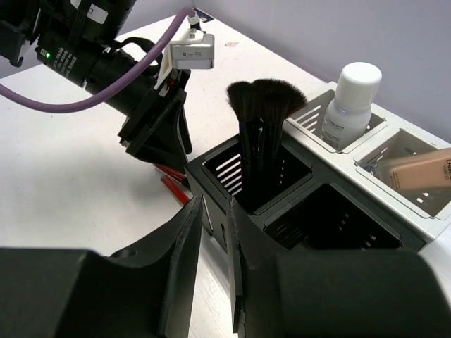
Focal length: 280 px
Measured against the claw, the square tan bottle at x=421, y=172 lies right.
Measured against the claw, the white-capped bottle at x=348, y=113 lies right.
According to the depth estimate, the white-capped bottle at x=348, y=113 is 269 mm from the camera.
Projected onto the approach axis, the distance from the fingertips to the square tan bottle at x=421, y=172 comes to 71 mm.
